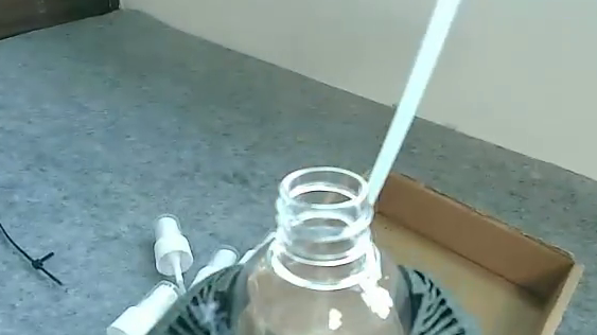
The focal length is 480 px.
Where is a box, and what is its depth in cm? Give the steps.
Location: (515, 262)
Opposite edges: (380, 245), (556, 328)
Size in pixels = √((556 - 380)² + (328 - 245)²) = 195 px
Real size ≈ 12.9 cm
Depth = focal length · real size / size in pixels = 480 · 12.9 / 195 = 31.8 cm
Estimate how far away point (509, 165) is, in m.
0.445
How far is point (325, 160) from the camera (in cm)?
43.2
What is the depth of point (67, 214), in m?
0.354
